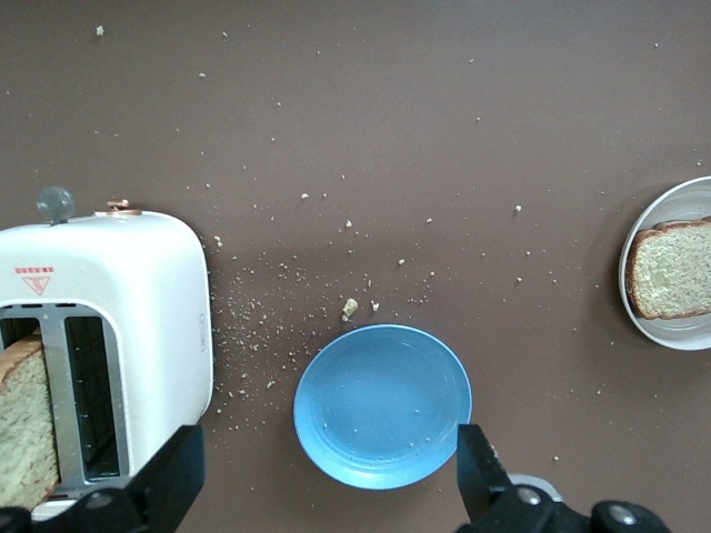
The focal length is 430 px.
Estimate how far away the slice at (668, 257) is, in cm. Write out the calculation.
Physical span ≈ 10.6 cm
Opposite edges: (668, 222), (668, 318)
Span in pixels = 318 − 222 = 96 px
Depth = focal length × physical span ÷ span in pixels = 430 × 10.6 ÷ 96 = 47.5 cm
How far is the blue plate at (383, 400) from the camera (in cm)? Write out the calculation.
Physical span ≈ 19.5 cm
Opposite edges: (345, 482), (418, 330)
Span in pixels = √((418 − 345)² + (482 − 330)²) = 169 px
Depth = focal length × physical span ÷ span in pixels = 430 × 19.5 ÷ 169 = 49.6 cm
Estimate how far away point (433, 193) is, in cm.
45.7
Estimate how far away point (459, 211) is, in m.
0.463
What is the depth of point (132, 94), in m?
0.414
